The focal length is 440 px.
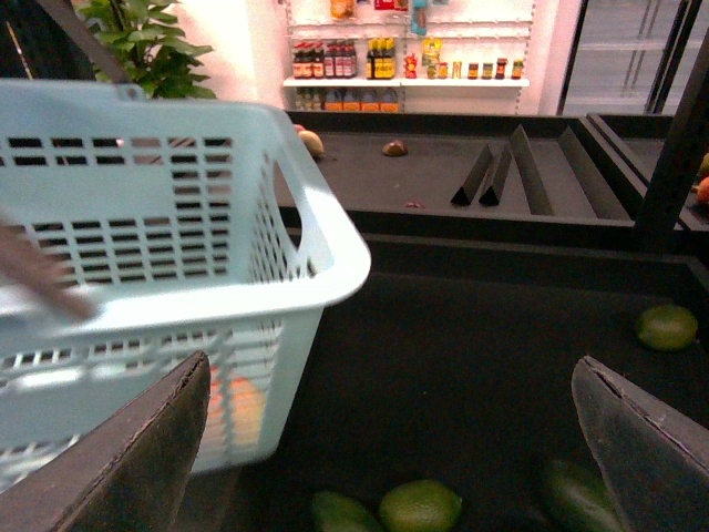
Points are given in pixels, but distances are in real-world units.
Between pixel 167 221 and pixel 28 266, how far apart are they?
27.1 cm

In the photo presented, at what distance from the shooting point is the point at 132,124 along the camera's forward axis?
1.207 feet

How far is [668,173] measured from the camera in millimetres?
717

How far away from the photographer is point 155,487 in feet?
0.253

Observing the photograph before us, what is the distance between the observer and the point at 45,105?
34.8cm

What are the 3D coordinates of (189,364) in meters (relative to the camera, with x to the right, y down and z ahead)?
(-0.034, 0.019, 0.091)

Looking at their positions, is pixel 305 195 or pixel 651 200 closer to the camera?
pixel 305 195

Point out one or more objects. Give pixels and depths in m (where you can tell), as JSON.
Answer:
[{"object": "plant", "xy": [145, 43]}, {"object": "basket", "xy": [167, 200], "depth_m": 0.402}]

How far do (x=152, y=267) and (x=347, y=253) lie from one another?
283 mm

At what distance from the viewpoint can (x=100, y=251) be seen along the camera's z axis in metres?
0.422

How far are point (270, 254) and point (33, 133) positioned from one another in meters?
0.213

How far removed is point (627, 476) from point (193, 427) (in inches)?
3.34

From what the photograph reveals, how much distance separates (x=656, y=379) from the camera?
60.8cm

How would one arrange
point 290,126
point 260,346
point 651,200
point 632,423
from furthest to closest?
point 651,200
point 290,126
point 260,346
point 632,423

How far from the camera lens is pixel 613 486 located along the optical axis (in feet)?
0.283

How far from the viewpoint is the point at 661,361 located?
0.636 metres

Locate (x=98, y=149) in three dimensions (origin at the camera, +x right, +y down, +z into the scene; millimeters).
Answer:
(-216, -103, 368)

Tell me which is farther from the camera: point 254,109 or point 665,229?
point 665,229
